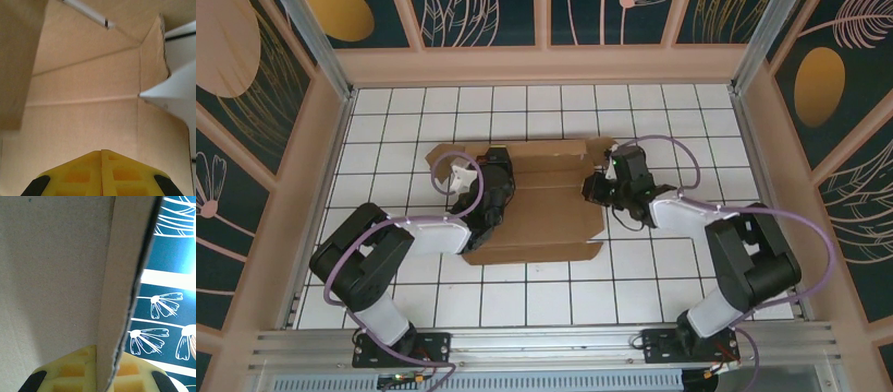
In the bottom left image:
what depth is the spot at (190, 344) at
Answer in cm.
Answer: I'd say 54.5 centimeters.
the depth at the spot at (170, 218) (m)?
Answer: Estimated at 0.381 meters.
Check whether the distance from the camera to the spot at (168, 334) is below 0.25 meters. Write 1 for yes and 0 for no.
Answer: 0
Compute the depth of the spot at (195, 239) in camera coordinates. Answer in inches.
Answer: Its depth is about 15.5 inches.
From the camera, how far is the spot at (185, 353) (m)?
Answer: The camera is 0.567 meters from the spot at (185, 353).
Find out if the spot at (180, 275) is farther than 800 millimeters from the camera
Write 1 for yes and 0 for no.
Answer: 0
